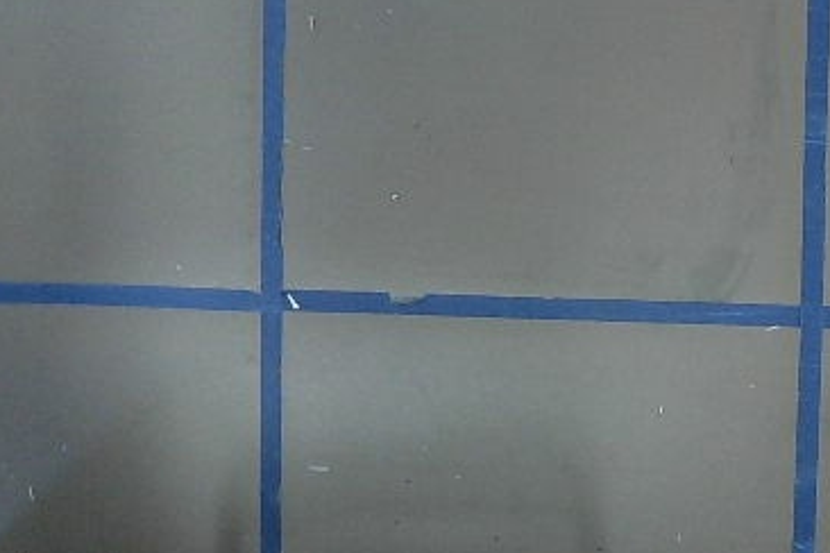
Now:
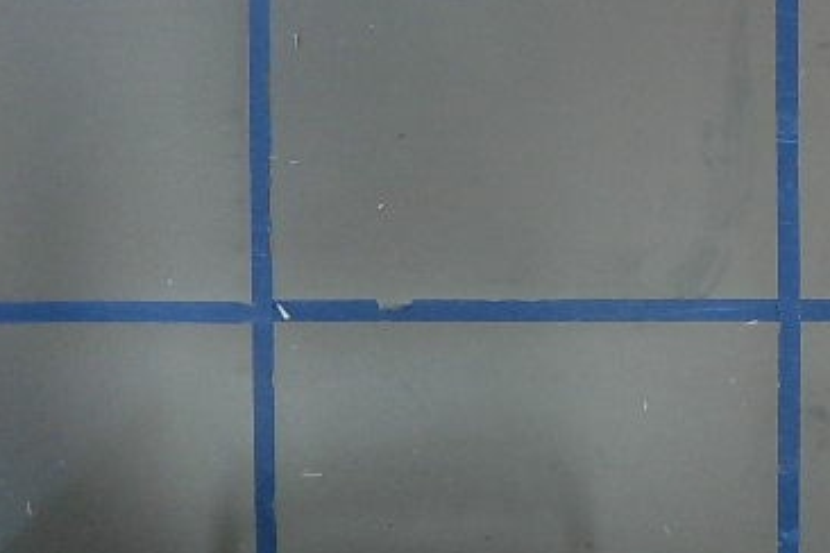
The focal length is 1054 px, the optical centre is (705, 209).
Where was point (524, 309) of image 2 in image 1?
[540, 307]
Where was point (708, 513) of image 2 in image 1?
[722, 521]
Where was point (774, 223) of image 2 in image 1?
[799, 226]
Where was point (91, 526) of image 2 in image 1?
[94, 513]
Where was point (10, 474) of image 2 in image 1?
[12, 458]
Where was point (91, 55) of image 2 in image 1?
[103, 33]
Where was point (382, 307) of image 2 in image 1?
[393, 300]
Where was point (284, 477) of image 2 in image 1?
[290, 469]
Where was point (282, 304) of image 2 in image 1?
[292, 294]
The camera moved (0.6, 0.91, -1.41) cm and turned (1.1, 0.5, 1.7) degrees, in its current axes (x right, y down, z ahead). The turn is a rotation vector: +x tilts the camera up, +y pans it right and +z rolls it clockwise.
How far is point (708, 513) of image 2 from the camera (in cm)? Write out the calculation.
In image 1: (722, 521)
Lens distortion: small
Corrected for the turn = (722, 521) rotated by (-1.1, -0.5, -1.7) degrees = (722, 543)
Shift in y = 543 - 513 = 30 px
Pixels from centre = 543 - 209 = 334 px
Depth = (focal length · move down - pixels from centre · move ahead) / shift = (1054 · 0.91 - 334 · (-1.41)) / 30 = (959.14 - (-470.94)) / 30 = 1430.08 / 30 = 47.7 cm
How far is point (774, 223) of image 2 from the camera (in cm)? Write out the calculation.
In image 1: (799, 226)
Lens distortion: small
Corrected for the turn = (799, 226) rotated by (-1.1, -0.5, -1.7) degrees = (791, 244)
Shift in y = 244 - 223 = 21 px
Pixels from centre = 244 - 209 = 35 px
Depth = (focal length · move down - pixels from centre · move ahead) / shift = (1054 · 0.91 - 35 · (-1.41)) / 21 = (959.14 - (-49.35)) / 21 = 1008.49 / 21 = 48.0 cm
